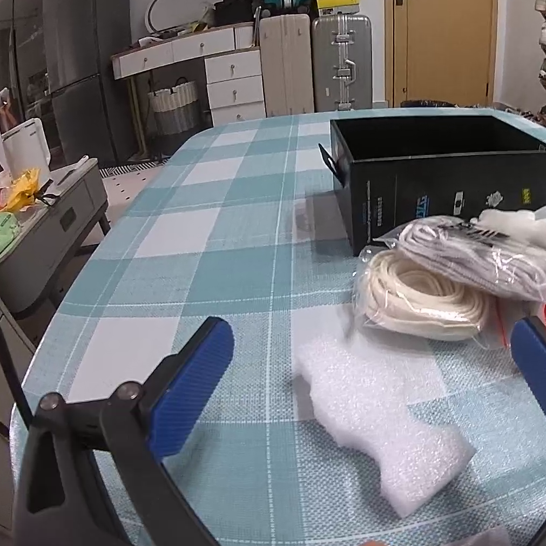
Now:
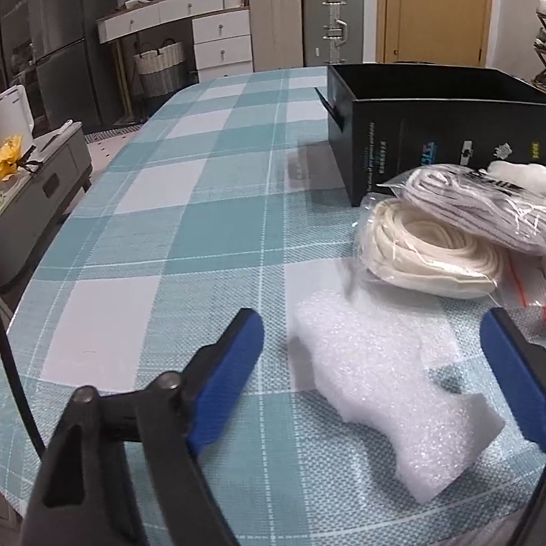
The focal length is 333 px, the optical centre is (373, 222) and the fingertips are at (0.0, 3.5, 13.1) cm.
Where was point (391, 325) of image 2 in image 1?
[380, 365]
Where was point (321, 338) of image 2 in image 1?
[319, 376]
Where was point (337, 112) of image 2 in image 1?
[339, 167]
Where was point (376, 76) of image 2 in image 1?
[375, 131]
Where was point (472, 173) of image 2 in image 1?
[462, 223]
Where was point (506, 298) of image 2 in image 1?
[489, 340]
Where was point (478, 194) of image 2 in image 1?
[463, 246]
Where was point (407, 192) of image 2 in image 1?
[400, 246]
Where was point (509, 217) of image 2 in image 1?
[490, 266]
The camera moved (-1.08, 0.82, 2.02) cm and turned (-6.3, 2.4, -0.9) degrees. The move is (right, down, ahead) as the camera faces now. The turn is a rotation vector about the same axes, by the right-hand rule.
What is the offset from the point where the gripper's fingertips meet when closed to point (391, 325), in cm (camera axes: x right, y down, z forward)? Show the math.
In image 1: (380, 365)
Lens distortion: small
Corrected for the turn = (380, 365) rotated by (6.3, -2.4, 0.9) degrees = (364, 323)
Shift in x = 364 − 391 = -27 px
Pixels from centre = 364 − 373 = -9 px
Depth = (focal length × move right − pixels from centre × move ahead) ÷ shift = (333 × (-1.08) − (-9) × 2.02) ÷ (-27) = (-359.64 − (-18.18)) ÷ (-27) = -341.46 ÷ (-27) = 12.6 cm
Right of the camera = (x − centre x) × depth ÷ focal length = (391 − 373) × 12.6 ÷ 333 = 0.7 cm
Down from the camera = (y − centre y) × depth ÷ focal length = (325 − 222) × 12.6 ÷ 333 = 3.9 cm
Offset = (right, down, depth) − fingertips = (0.7, 3.9, 12.6) − (0.0, 3.5, 13.1) = (0.7, 0.4, -0.5) cm
Between the fingers? yes
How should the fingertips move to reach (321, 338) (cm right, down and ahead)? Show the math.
In image 1: (319, 376)
Lens distortion: too large to triangulate
Depth by eye ≈ 11.6 cm
Right of the camera ≈ -1.9 cm
Down from the camera ≈ 4.3 cm
Offset = (right, down, depth) − fingertips = (-1.9, 4.3, 11.6) − (0.0, 3.5, 13.1) = (-1.9, 0.8, -1.5) cm
Between the fingers? yes
